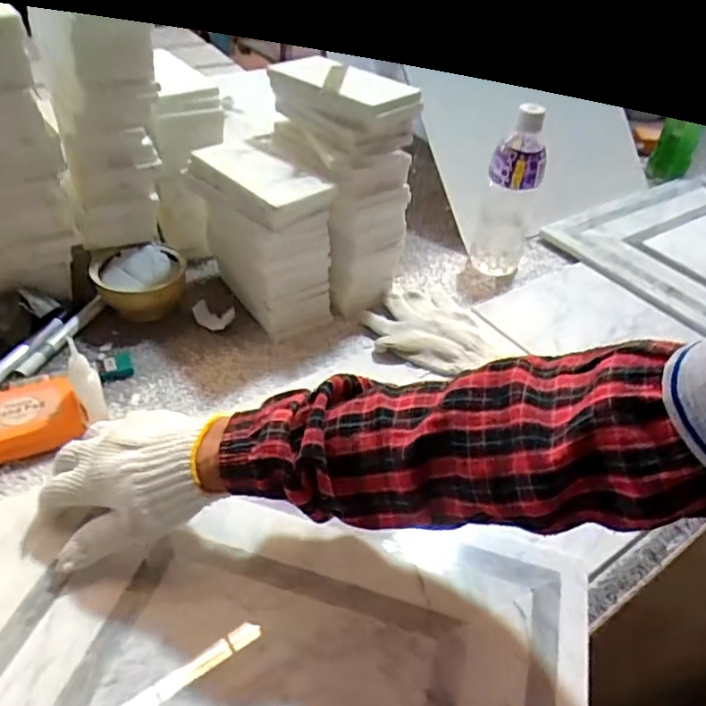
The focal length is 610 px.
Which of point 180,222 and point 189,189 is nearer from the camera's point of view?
point 189,189

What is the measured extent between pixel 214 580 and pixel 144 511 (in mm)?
78

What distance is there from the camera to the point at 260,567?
447mm

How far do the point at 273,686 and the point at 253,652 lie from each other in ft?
0.088

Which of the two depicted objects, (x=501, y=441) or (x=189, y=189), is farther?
(x=189, y=189)

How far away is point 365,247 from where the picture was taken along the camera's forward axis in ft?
2.141

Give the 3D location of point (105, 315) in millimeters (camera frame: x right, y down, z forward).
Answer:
(-271, -42, 668)

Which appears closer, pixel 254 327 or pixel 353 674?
pixel 353 674

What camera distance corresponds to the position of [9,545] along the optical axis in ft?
1.504

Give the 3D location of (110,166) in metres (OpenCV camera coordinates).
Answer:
(-0.270, -0.207, 0.678)

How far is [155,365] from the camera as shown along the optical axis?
0.629 meters

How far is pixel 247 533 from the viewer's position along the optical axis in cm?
47.3

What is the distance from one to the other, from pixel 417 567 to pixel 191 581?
16.4cm

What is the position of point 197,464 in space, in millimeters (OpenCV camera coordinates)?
(-102, 72, 397)

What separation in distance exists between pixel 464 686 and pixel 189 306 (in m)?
0.485

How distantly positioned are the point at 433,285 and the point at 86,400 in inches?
16.35

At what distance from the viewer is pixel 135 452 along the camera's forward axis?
0.418 m

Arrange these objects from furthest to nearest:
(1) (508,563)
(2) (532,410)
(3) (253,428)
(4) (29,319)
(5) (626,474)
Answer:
(4) (29,319), (1) (508,563), (3) (253,428), (2) (532,410), (5) (626,474)

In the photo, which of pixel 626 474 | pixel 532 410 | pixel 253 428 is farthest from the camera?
pixel 253 428

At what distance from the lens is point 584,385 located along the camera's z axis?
1.026ft

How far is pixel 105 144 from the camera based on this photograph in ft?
2.134

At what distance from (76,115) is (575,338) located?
0.587 meters

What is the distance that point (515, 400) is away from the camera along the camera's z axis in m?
0.320
